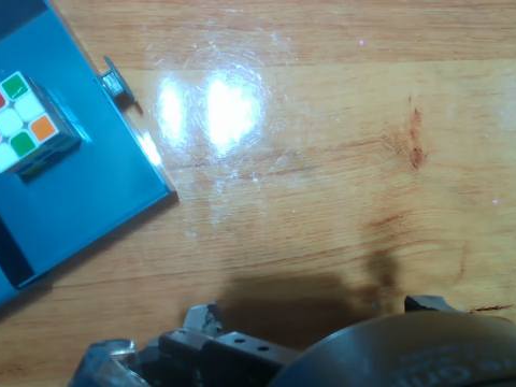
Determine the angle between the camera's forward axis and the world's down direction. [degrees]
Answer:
4
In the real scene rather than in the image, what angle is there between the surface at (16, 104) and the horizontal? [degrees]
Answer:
2
